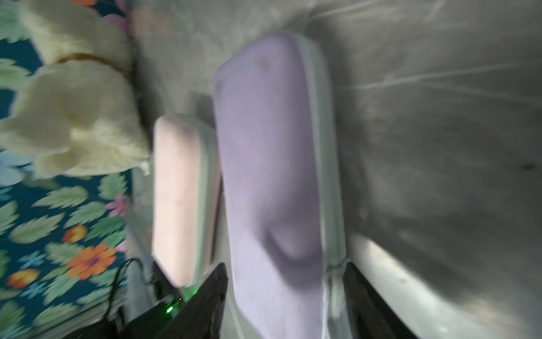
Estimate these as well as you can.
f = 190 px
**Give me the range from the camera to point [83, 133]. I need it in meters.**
Point [83, 133] sits about 0.263 m away.

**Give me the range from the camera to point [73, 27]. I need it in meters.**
Point [73, 27] sits about 0.257 m away.

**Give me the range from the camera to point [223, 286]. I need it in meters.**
Point [223, 286] sits about 0.095 m away.

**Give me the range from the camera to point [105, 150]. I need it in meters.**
Point [105, 150] sits about 0.283 m away.

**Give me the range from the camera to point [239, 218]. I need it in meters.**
Point [239, 218] sits about 0.128 m away.

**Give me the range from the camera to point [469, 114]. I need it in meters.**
Point [469, 114] sits about 0.079 m away.

